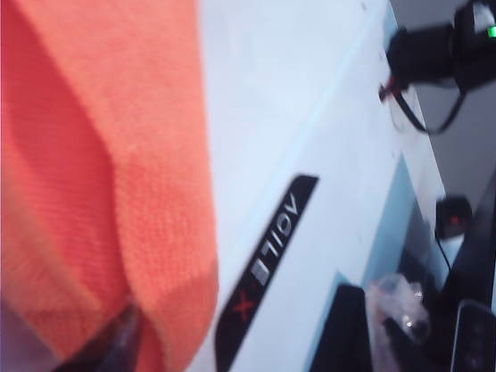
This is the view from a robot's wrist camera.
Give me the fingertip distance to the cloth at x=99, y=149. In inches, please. 2.6
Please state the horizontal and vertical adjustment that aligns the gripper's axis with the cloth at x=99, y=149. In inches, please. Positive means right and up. (-1.9, 0.9)
